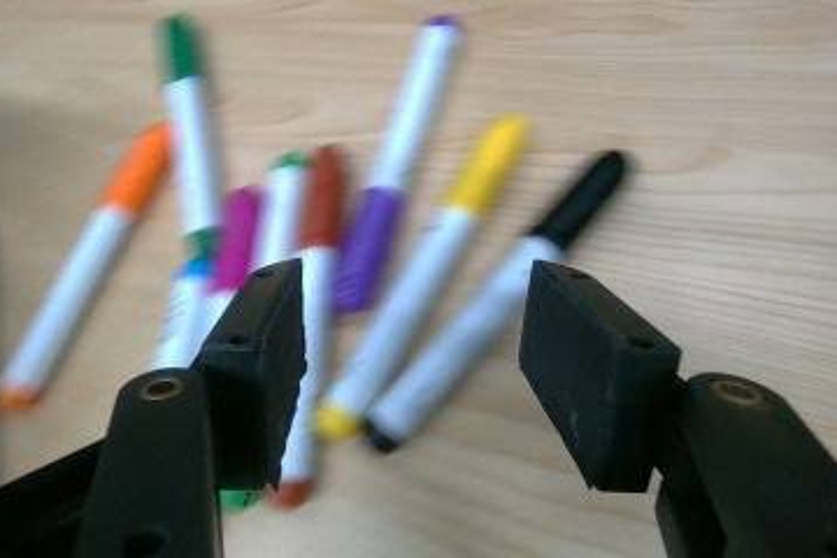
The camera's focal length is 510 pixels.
<question>If you slide a sheet of paper up over the printed photo from its bottom edge, which of the yellow marker at pixel (373, 363) or the purple-capped marker at pixel (370, 235) gets hidden first?</question>
<answer>the yellow marker</answer>
<question>From the viewpoint of someone facing the lens, which side is the yellow marker at pixel (373, 363) on when compared to the peach-capped marker at pixel (22, 384), right or left?</question>
<answer>left</answer>
<question>To set a block down between the peach-capped marker at pixel (22, 384) and the purple-capped marker at pixel (370, 235) in the image, which side of the peach-capped marker at pixel (22, 384) should it go on, left or right?</question>
<answer>right</answer>
